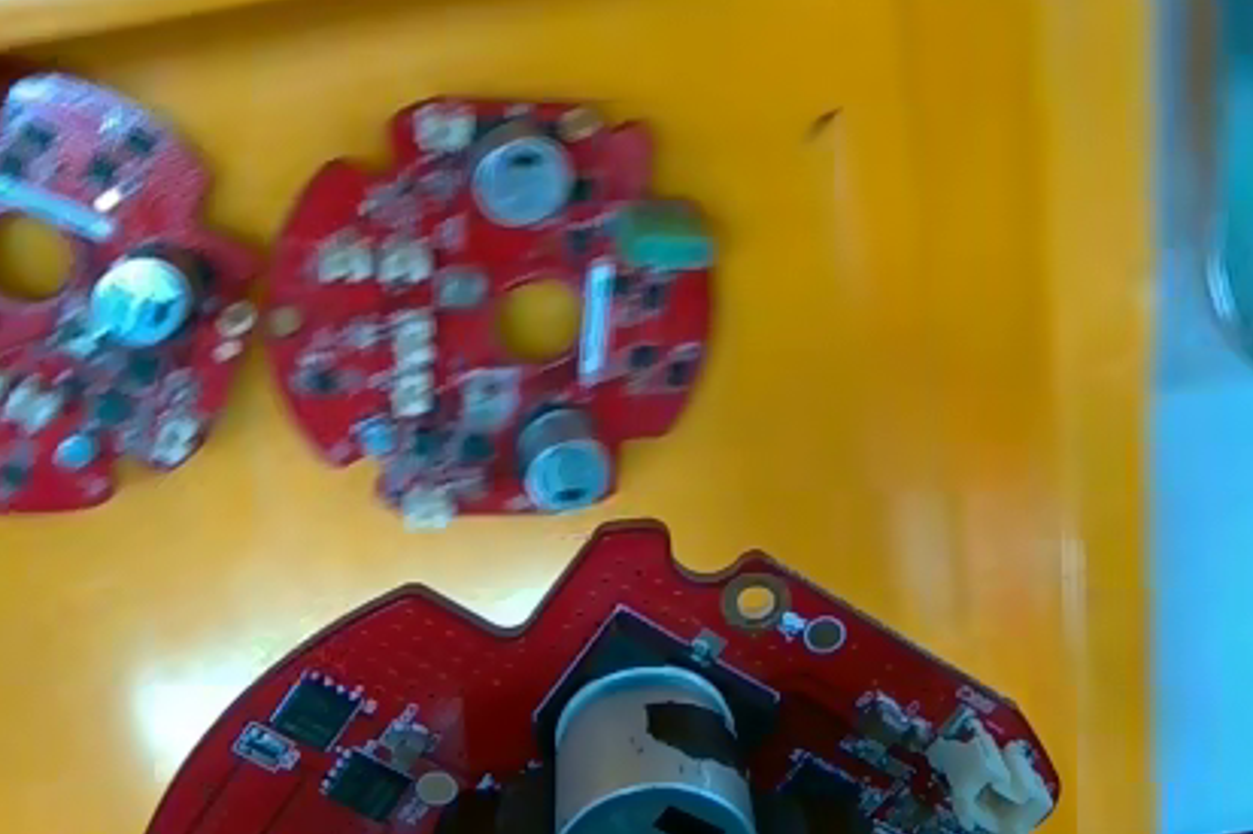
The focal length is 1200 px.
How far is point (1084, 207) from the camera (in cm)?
18.2
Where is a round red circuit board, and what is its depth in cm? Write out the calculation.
Location: (37, 401)
Edges: (109, 92), (109, 495)
Size in the image = 495 - 92 = 403 px
True size ≈ 8.2 cm
Distance = focal length * true size / size in the image = 1200 * 8.2 / 403 = 24.4 cm
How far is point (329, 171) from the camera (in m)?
0.226
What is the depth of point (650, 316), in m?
0.249
